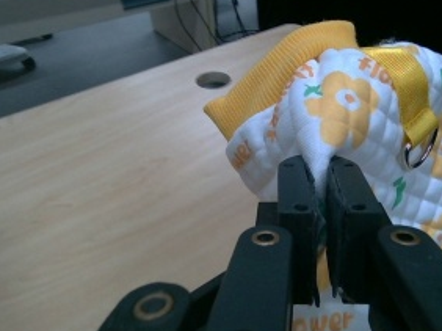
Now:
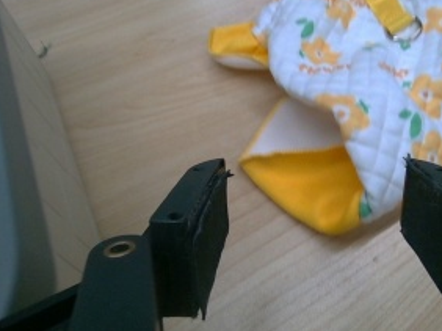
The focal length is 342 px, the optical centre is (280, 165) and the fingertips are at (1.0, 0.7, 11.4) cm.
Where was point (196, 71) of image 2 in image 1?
[90, 235]
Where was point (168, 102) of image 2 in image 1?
[60, 270]
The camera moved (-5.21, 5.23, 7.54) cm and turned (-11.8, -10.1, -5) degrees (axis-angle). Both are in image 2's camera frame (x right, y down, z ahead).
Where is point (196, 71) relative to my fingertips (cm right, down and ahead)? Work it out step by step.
In image 1: (90, 235)
Lens distortion: small
Without the rotation = (90, 235) rotated by (11.8, 10.1, 5) degrees = (163, 148)
Parallax in y = 148 − 71 = 77 px
Pixels from centre = 148 − 165 = -17 px
Depth = (focal length × move down − pixels from centre × move ahead) / parallax = (342 × 5.23 − (-17) × 7.54) / 77 = (1788.66 − (-128.18)) / 77 = 1916.84 / 77 = 24.9 cm
Right of the camera = (x − centre x) × depth / focal length = (196 − 280) × 24.9 / 342 = -6.1 cm
Down from the camera = (y − centre y) × depth / focal length = (71 − 165) × 24.9 / 342 = -6.8 cm
From the fingertips = (right, down, depth) − fingertips = (-6.1, -6.8, 24.9) − (1.0, 0.7, 11.4) = (-7.1, -7.5, 13.5) cm
Between the fingers? no
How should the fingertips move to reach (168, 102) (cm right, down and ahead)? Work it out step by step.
In image 1: (60, 270)
Lens distortion: small
Without the rotation = (60, 270) rotated by (11.8, 10.1, 5) degrees = (139, 176)
Parallax in y = 176 − 102 = 74 px
Pixels from centre = 176 − 165 = 11 px
Depth = (focal length × move down − pixels from centre × move ahead) / parallax = (342 × 5.23 − 11 × 7.54) / 74 = (1788.66 − 82.94) / 74 = 1705.72 / 74 = 23.1 cm
Right of the camera = (x − centre x) × depth / focal length = (168 − 280) × 23.1 / 342 = -7.6 cm
Down from the camera = (y − centre y) × depth / focal length = (102 − 165) × 23.1 / 342 = -4.3 cm
From the fingertips = (right, down, depth) − fingertips = (-7.6, -4.3, 23.1) − (1.0, 0.7, 11.4) = (-8.6, -5.0, 11.7) cm
Between the fingers? no
